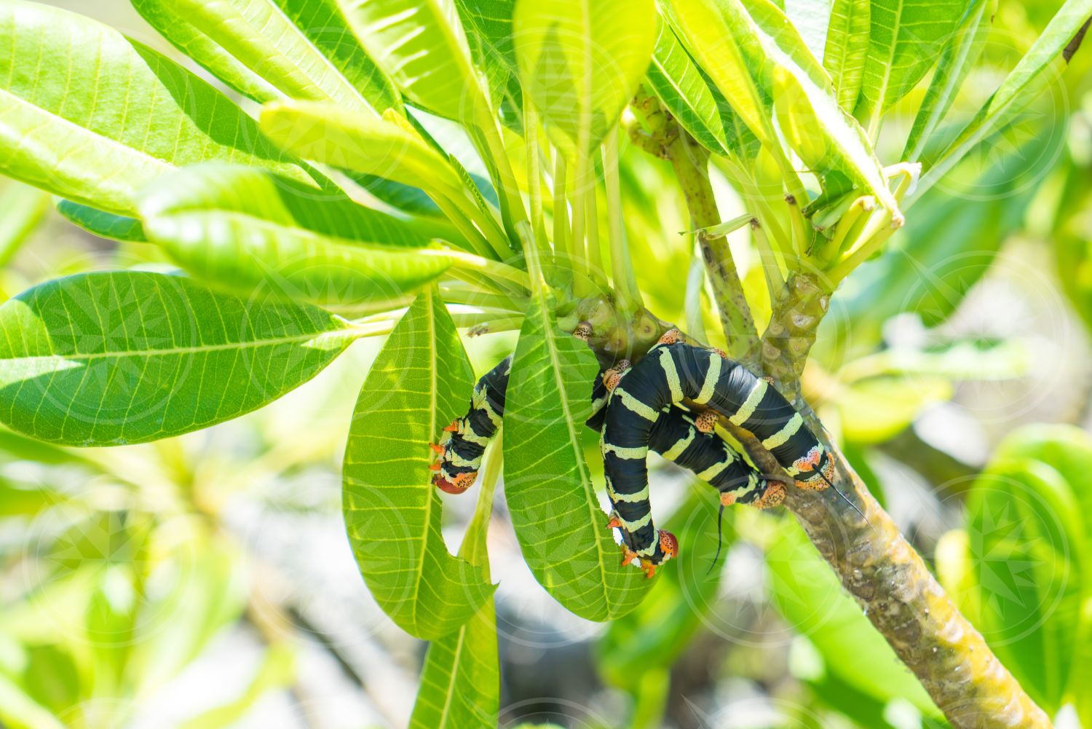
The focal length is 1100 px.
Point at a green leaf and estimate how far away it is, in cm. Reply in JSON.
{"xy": [402, 477], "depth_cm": 33.0}
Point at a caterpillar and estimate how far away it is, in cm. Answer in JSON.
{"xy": [663, 442], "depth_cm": 34.2}
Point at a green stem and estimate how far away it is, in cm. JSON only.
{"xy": [618, 229], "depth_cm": 32.4}
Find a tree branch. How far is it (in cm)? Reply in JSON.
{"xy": [700, 218], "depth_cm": 37.1}
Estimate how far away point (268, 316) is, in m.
0.332
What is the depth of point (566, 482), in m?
0.308
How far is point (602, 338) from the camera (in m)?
0.329
